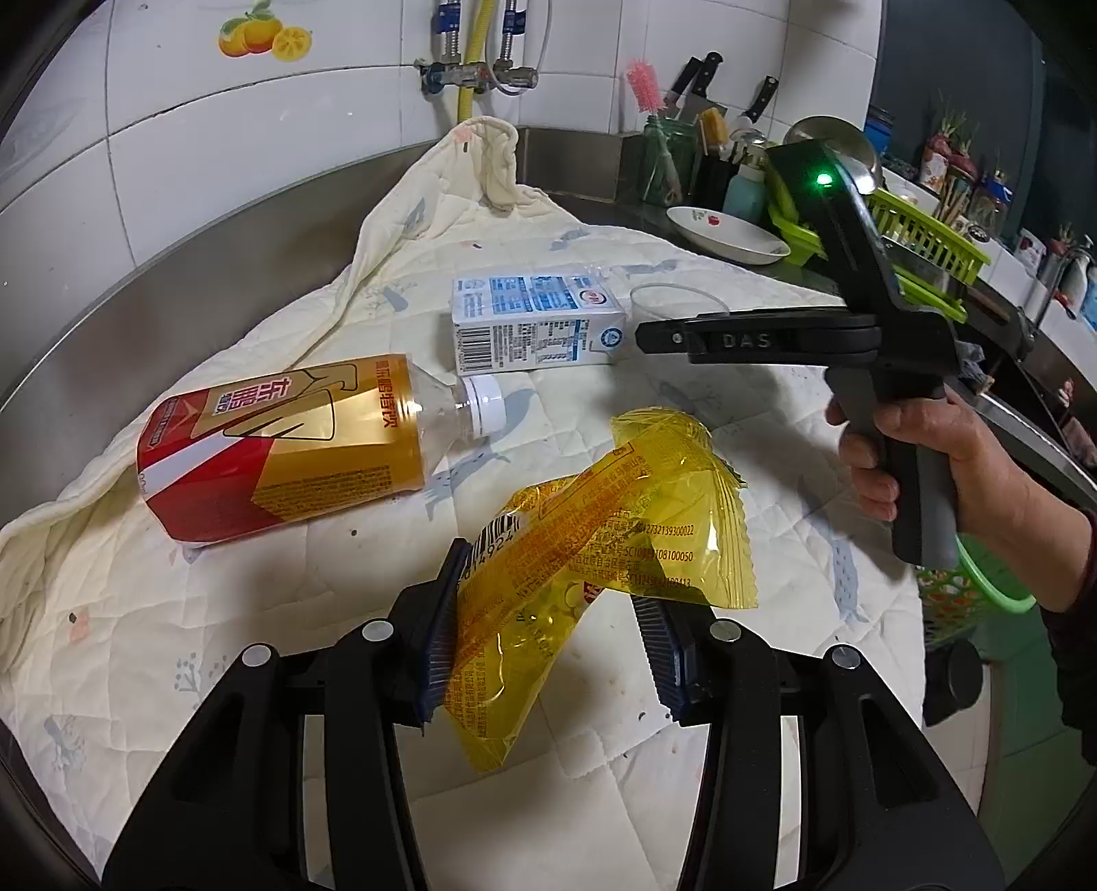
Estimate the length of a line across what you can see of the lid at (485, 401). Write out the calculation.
Actual size: about 2.8 cm
Edge pixels: (481, 375), (491, 434)
Size in pixels = sqrt((491 - 481)^2 + (434 - 375)^2) = 60 px
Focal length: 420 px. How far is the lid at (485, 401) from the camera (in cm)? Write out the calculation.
Distance from the camera = focal length * actual size / size in pixels = 420 * 2.8 / 60 = 19.6 cm
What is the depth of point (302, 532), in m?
0.18
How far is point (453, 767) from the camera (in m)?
0.12
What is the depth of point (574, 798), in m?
0.11
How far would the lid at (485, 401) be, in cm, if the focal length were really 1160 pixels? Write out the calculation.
Distance from the camera = focal length * actual size / size in pixels = 1160 * 2.8 / 60 = 54.1 cm
